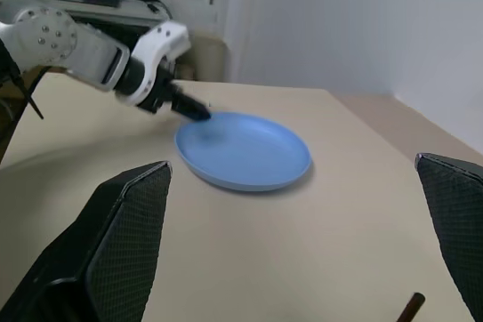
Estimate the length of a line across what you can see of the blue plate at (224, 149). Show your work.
True span ~ 18.5 cm
Endpoints: (175, 141), (309, 163)
Apparent span = sqrt((309 - 175)**2 + (163 - 141)**2) = 136 px
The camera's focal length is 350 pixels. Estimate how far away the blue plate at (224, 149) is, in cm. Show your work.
Depth = focal length * true span / apparent span = 350 * 18.5 / 136 = 47.6 cm
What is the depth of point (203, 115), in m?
0.516
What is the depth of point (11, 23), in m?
0.314
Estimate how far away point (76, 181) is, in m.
0.382
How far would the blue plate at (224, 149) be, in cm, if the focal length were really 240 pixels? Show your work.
Depth = focal length * true span / apparent span = 240 * 18.5 / 136 = 32.6 cm
